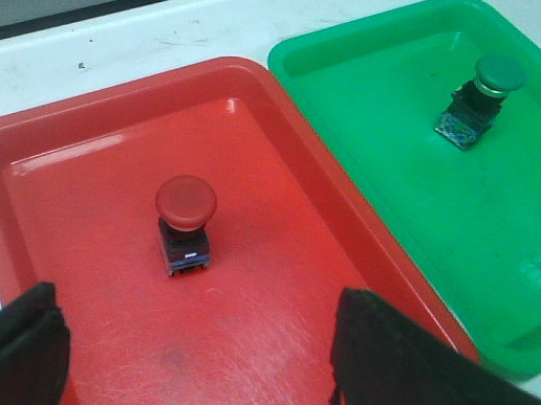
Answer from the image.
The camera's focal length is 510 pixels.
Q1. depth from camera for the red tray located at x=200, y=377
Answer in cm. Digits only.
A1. 33.1

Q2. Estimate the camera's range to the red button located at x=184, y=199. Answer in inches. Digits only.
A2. 12.4

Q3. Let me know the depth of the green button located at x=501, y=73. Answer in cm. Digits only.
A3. 43.9

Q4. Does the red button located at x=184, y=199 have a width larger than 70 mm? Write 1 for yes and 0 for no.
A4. 0

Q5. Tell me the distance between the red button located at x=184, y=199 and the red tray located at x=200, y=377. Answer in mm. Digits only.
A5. 116

